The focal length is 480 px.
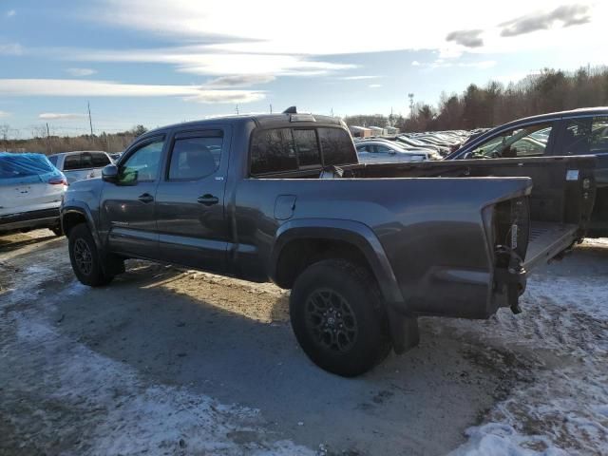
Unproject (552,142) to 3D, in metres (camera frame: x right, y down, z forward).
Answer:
(3.19, -1.10, 6.22)

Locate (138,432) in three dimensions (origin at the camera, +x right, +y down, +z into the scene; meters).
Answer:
(-1.04, 1.29, 3.05)

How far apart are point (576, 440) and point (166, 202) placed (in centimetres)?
384

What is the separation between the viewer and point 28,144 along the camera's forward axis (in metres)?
51.4

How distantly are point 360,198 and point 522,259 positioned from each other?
3.80 feet

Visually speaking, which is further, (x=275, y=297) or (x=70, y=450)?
(x=275, y=297)

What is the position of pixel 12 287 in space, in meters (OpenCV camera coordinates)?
(-3.95, 0.80, 6.57)

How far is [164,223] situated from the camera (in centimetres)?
491

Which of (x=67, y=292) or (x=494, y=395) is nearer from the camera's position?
(x=494, y=395)

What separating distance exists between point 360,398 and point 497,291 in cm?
120

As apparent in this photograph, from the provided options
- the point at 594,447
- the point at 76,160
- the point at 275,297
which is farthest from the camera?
the point at 76,160

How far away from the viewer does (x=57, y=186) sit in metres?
9.73

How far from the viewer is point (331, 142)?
5215mm

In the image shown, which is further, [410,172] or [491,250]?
[410,172]

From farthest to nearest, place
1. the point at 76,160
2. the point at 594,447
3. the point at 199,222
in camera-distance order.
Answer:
the point at 76,160
the point at 199,222
the point at 594,447

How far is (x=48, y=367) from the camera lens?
13.4 ft

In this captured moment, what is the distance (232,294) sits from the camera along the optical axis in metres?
5.68

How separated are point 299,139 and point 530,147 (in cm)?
375

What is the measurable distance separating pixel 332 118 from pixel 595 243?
440 cm

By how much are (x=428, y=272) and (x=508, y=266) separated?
0.46m

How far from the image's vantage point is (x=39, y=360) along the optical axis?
4.20 meters

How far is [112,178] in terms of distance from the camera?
5535 millimetres

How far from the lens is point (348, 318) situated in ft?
11.3
